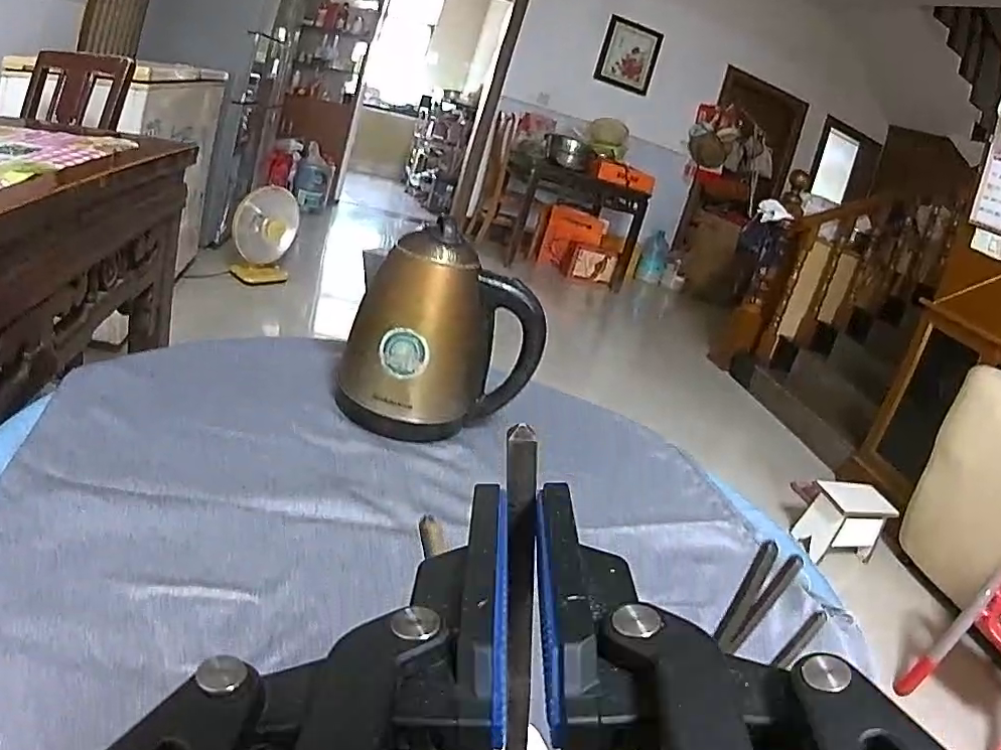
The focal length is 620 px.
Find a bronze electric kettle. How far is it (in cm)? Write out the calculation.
Location: (413, 371)
Endpoints: (361, 426), (496, 275)
Size in the image = √((496 − 361)² + (426 − 275)²) = 203 px
True size ≈ 21.7 cm
Depth = focal length × true size / size in the image = 620 × 21.7 / 203 = 66.3 cm
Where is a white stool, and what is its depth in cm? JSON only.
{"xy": [850, 512], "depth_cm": 166.4}
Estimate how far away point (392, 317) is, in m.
0.627
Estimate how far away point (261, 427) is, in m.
0.590
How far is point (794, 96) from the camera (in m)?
4.934
